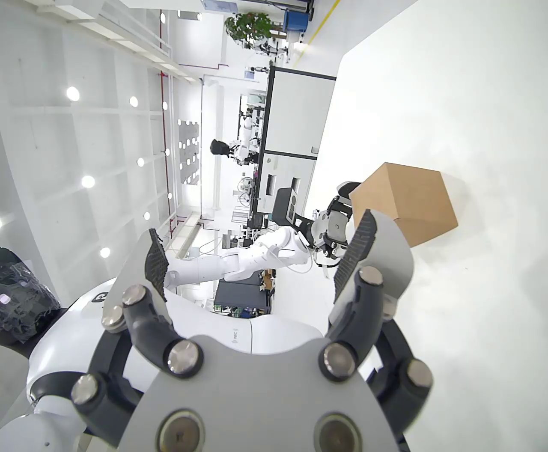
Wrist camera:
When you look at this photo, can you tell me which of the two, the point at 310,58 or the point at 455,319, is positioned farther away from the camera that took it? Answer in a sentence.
Of the point at 310,58 and the point at 455,319, the one with the larger depth is the point at 310,58.

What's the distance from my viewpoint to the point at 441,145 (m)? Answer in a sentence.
The point at 441,145 has a depth from the camera of 0.26 metres.

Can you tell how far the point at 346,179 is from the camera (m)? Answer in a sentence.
The estimated depth of the point at 346,179 from the camera is 0.54 metres.

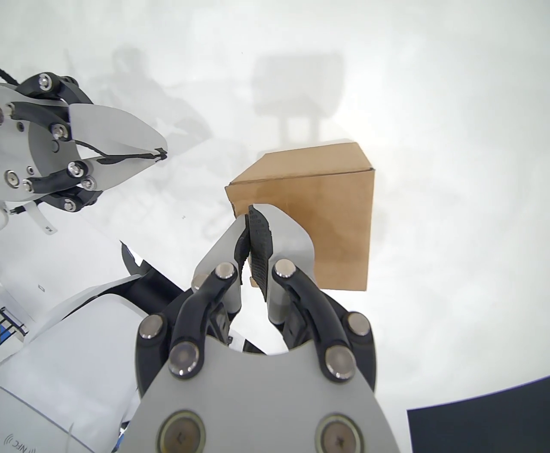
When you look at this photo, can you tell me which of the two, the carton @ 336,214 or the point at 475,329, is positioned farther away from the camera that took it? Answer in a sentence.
Of the carton @ 336,214 and the point at 475,329, the one with the larger depth is the point at 475,329.

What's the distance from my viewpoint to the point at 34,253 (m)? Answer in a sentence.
The point at 34,253 has a depth from the camera of 1.80 metres.

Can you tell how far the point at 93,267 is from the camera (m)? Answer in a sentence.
The estimated depth of the point at 93,267 from the camera is 1.59 metres.

